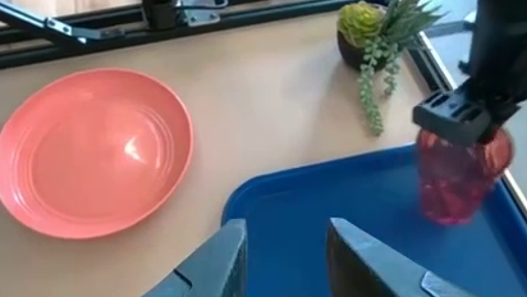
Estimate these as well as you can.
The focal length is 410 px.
Is the cup found on the right side of the jaws from the camera's view? (Y/N)
=> Y
How far in front of the end effector tip, along its axis, is the cup (centimeters)? Answer in a sentence.
=> To be level with the cup, the gripper must still advance 31.5 centimeters.
